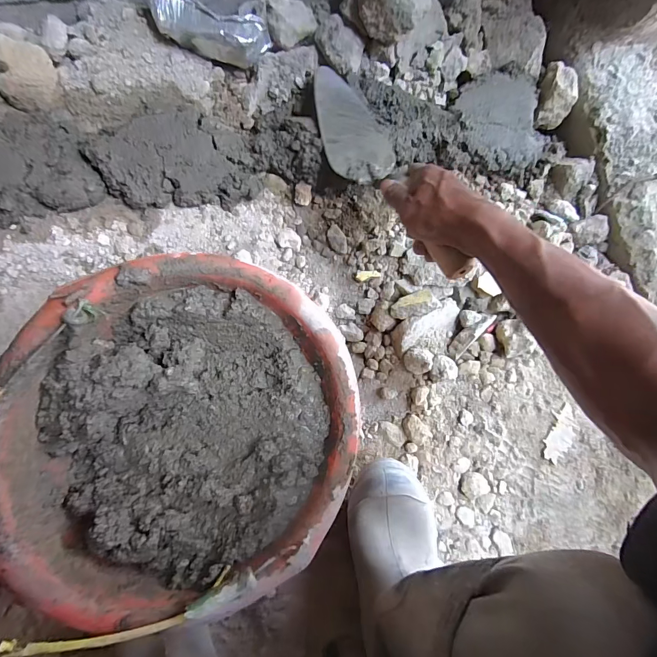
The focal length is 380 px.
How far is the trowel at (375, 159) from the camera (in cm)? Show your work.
Edge pixels: (313, 76), (462, 277)
Physical span ≈ 29.5 cm
Span in the image = sqrt((462 - 313)^2 + (277 - 76)^2) = 250 px
Depth = focal length * physical span / span in the image = 380 * 29.5 / 250 = 44.8 cm
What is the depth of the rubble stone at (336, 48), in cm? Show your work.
Edge pixels: (318, 26), (359, 70)
Physical span ≈ 8.1 cm
Span in the image = sqrt((359 - 318)^2 + (70 - 26)^2) = 60 px
Depth = focal length * physical span / span in the image = 380 * 8.1 / 60 = 51.3 cm
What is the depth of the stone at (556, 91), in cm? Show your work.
Edge pixels: (561, 61), (549, 131)
Physical span ≈ 10.8 cm
Span in the image = sqrt((561 - 549)^2 + (131 - 61)^2) = 71 px
Depth = focal length * physical span / span in the image = 380 * 10.8 / 71 = 57.8 cm
